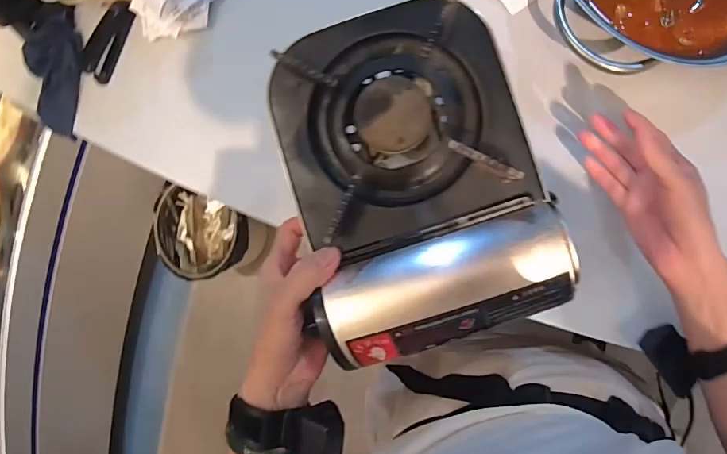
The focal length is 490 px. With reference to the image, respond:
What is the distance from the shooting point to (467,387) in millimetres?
409

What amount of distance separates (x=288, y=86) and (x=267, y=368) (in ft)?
0.662

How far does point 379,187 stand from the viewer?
350 mm

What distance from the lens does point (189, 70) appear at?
51.9 centimetres

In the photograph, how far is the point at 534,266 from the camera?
308 millimetres

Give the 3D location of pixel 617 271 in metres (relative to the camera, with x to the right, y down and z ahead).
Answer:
(0.236, 0.046, 0.415)

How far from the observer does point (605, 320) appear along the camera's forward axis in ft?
1.343

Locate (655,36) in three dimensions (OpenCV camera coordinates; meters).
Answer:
(0.274, -0.182, 0.379)

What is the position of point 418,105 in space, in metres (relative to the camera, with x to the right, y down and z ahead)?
(0.036, -0.082, 0.319)

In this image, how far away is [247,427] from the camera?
352 millimetres

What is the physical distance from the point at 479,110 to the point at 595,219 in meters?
0.185

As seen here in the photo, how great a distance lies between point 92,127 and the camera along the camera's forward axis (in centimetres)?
54.9

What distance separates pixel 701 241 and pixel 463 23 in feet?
0.785

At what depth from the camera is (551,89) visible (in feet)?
1.421

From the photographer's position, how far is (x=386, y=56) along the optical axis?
13.22 inches
